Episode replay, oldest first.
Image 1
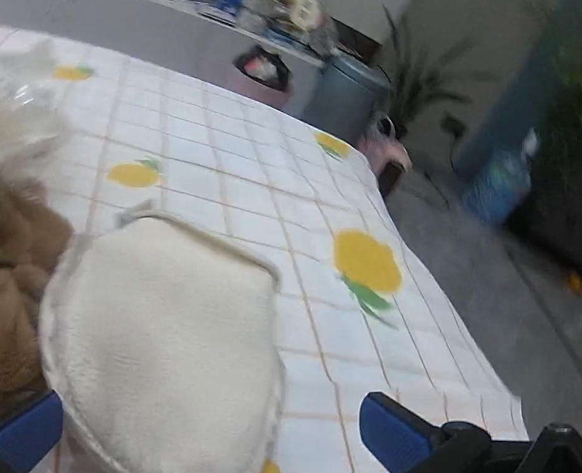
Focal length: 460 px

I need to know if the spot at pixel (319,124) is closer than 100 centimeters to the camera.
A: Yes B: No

B

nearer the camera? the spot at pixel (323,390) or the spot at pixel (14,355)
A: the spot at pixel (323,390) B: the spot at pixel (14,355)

B

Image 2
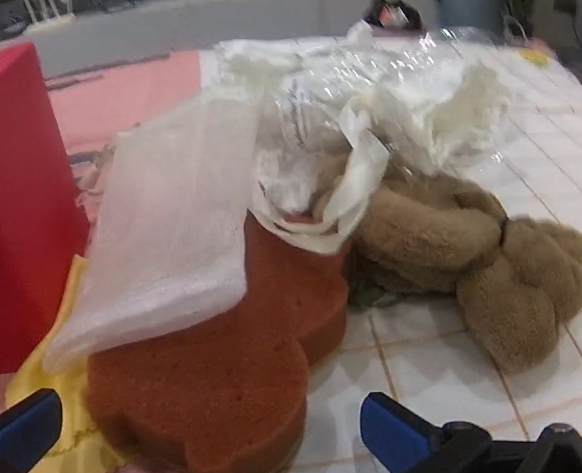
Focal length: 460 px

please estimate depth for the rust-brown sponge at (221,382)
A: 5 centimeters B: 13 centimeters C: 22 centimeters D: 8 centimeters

B

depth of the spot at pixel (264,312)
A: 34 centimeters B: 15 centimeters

B

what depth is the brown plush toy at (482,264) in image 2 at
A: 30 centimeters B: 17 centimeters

B

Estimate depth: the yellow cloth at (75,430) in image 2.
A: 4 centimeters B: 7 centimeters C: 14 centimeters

C

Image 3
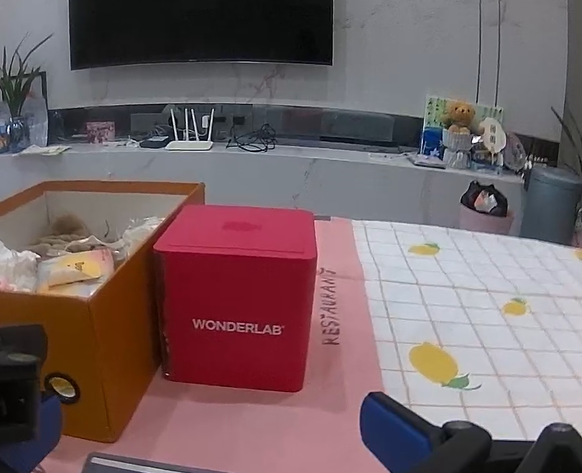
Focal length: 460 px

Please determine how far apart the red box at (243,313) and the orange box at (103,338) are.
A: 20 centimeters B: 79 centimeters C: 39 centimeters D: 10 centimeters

D

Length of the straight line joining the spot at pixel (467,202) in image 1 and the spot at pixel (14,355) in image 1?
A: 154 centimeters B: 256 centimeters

B

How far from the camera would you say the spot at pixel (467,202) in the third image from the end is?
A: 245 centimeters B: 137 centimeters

A

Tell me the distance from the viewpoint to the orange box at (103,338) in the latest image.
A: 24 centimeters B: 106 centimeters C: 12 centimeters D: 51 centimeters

A

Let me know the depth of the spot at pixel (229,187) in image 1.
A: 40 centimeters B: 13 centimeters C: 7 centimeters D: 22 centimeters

A

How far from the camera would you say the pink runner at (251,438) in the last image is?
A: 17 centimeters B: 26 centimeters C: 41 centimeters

B

